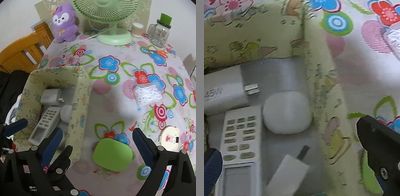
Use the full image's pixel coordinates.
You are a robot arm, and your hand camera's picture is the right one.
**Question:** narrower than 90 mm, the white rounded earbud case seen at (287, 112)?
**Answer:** Yes

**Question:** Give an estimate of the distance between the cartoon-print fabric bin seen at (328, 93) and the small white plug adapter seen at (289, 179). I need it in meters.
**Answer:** 0.086 m

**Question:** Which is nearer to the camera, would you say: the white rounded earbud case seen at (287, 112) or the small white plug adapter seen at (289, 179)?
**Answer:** The small white plug adapter

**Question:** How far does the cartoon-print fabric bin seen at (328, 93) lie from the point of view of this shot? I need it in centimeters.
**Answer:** 14.8 cm

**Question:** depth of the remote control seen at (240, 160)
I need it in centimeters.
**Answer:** 16.7 cm

